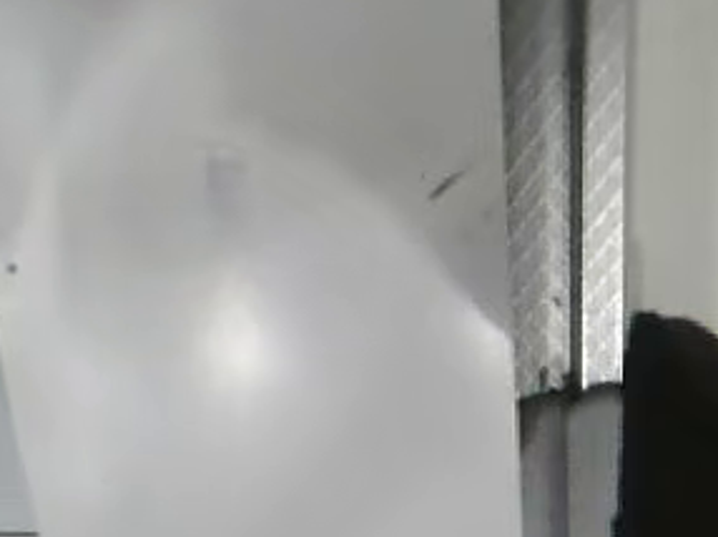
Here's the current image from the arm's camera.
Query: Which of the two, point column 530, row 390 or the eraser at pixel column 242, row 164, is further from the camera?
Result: point column 530, row 390
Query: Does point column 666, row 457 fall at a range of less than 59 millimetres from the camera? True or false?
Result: False.
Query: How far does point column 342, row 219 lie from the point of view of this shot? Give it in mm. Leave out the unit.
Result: 132
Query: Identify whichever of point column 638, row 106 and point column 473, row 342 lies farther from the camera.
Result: point column 638, row 106
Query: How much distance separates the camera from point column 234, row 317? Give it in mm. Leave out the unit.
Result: 138
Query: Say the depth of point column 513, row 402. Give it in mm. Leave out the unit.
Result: 145
